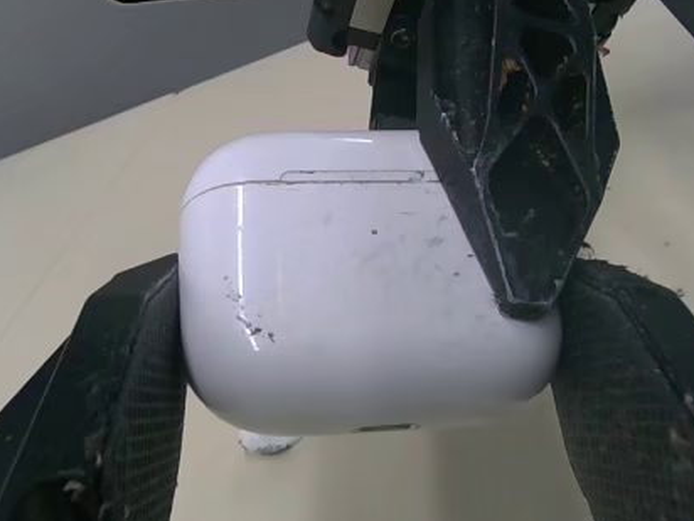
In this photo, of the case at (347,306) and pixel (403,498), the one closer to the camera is the case at (347,306).
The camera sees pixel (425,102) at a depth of 9.6 cm.
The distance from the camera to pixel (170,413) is 8.5 cm.
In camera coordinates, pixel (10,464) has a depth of 6.0 cm.
